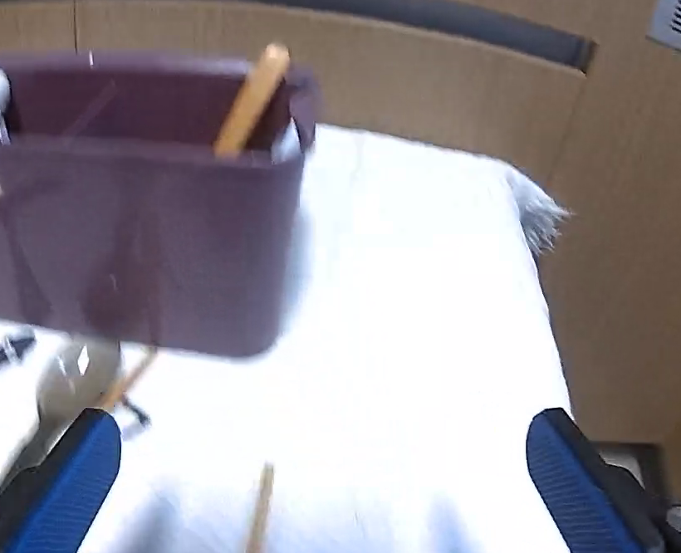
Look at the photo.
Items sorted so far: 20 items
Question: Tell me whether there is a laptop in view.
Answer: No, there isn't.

Question: The white-clothed bench at (410, 301) and the wooden handle at (252, 110): which of them is farther from the lens?
Answer: Of the white-clothed bench at (410, 301) and the wooden handle at (252, 110), the one with the larger depth is the white-clothed bench.

Question: Not the pixel distance, the real one: how far is the point at (458, 486) from the wooden handle at (252, 110)?
Answer: The segment joining the point at (458, 486) and the wooden handle at (252, 110) has a length of 16.6 cm.

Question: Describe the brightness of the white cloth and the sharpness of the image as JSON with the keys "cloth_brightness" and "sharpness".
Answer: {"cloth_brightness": "overexposed", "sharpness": "blurry"}

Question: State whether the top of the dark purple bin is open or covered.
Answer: Open

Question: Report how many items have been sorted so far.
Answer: 20 items

